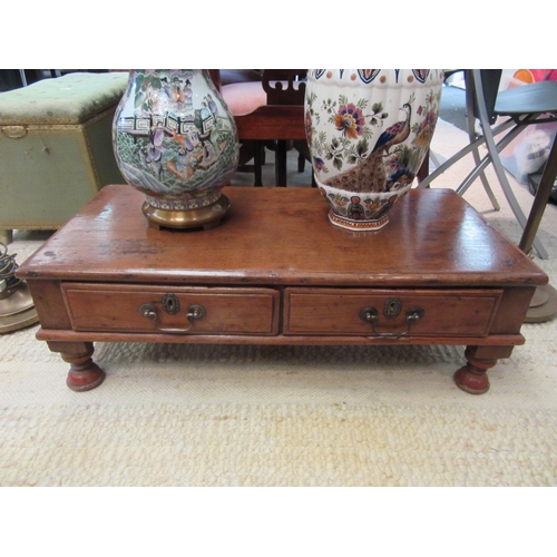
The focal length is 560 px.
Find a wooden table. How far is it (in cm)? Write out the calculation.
Pixel: (280, 279)
Edge pixels: (21, 274), (543, 279)
Apparent size = sqrt((543 - 21)^2 + (279 - 274)^2) = 522 px
Real size: about 92.0 cm
Depth = focal length * real size / apparent size = 560 * 92.0 / 522 = 98.7 cm
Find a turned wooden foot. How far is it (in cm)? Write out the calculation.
Pixel: (82, 369)
Edge pixels: (74, 351), (90, 389)
Apparent size = sqrt((90 - 74)^2 + (389 - 351)^2) = 41 px
Real size: about 8.0 cm
Depth = focal length * real size / apparent size = 560 * 8.0 / 41 = 109.3 cm
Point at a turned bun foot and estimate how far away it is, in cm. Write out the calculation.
Pixel: (474, 373)
Edge pixels: (470, 393), (474, 349)
Apparent size = sqrt((474 - 470)^2 + (393 - 349)^2) = 44 px
Real size: about 8.7 cm
Depth = focal length * real size / apparent size = 560 * 8.7 / 44 = 110.7 cm
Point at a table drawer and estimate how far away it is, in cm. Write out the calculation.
Pixel: (170, 310)
Edge pixels: (66, 305), (277, 312)
Apparent size = sqrt((277 - 66)^2 + (312 - 305)^2) = 211 px
Real size: about 37.1 cm
Depth = focal length * real size / apparent size = 560 * 37.1 / 211 = 98.5 cm
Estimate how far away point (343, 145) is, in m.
0.966
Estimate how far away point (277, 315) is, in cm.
98.5
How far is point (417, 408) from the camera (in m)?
1.059
